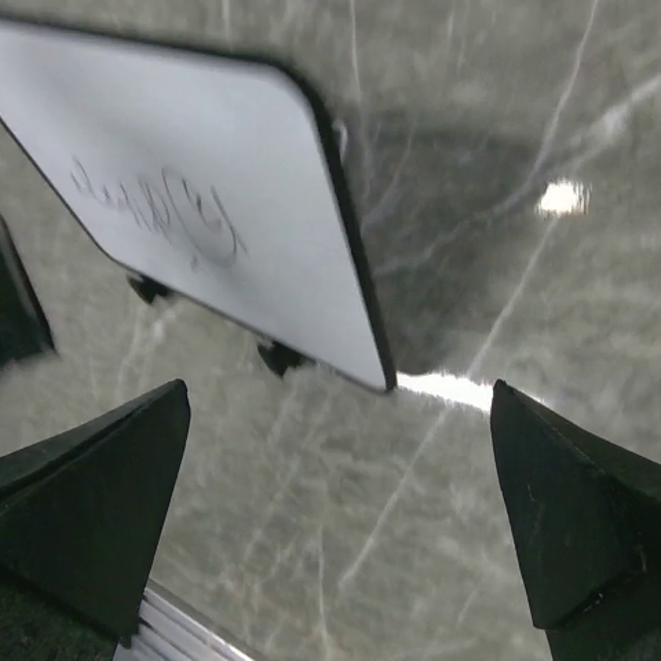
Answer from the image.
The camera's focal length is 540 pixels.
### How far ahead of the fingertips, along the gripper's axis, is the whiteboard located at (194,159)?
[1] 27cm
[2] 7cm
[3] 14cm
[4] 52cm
[3] 14cm

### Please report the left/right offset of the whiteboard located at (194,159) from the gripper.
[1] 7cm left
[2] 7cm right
[1] 7cm left

